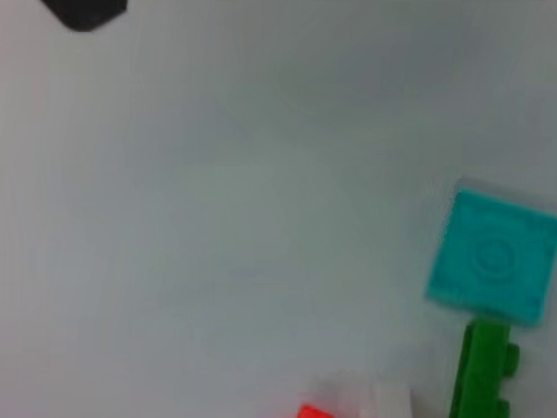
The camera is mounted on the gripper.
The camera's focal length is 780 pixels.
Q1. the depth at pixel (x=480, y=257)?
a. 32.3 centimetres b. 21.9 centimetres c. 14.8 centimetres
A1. b

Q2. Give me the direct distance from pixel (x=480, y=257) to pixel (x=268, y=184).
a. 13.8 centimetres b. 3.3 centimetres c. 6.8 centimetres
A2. c

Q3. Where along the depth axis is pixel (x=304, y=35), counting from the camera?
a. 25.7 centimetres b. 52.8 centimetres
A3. a

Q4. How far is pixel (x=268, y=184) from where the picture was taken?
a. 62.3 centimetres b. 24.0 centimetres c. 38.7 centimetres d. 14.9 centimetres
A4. b

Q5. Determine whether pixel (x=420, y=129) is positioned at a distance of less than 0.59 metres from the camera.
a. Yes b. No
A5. a

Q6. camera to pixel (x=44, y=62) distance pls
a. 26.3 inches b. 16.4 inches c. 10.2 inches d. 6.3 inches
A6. c

